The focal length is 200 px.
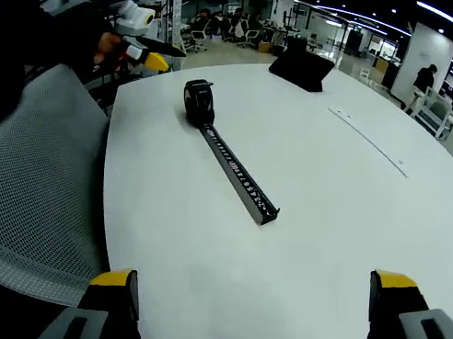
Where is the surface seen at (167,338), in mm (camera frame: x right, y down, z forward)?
(-70, 175, 141)

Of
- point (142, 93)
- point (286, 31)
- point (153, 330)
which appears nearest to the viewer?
point (153, 330)

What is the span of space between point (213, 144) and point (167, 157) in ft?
0.274

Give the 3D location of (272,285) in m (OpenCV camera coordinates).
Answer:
(0.050, 0.131, 0.188)

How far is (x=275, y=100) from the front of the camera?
1.647ft

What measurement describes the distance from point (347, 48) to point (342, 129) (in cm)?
641.5

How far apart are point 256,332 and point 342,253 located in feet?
0.501

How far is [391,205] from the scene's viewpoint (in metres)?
0.264

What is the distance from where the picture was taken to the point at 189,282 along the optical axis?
0.190 m

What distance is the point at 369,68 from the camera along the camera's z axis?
4184mm

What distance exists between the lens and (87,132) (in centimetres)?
32.0

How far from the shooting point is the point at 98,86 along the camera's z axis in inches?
35.98

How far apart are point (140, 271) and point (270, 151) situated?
0.932ft

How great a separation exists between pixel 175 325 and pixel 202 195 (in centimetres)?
17.7

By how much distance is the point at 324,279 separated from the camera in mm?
188

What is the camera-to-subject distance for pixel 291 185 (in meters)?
0.292

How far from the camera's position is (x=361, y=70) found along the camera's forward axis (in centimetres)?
405.6

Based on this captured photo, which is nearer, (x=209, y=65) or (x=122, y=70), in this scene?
(x=122, y=70)

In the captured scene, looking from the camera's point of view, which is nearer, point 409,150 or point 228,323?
point 228,323

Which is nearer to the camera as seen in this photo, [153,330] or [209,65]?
[153,330]

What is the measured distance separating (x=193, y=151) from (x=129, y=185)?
124mm

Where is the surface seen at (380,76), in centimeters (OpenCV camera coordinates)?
(439.4, -288.6, 392.2)

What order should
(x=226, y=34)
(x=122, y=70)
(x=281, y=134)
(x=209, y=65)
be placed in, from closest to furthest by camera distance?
1. (x=281, y=134)
2. (x=122, y=70)
3. (x=209, y=65)
4. (x=226, y=34)
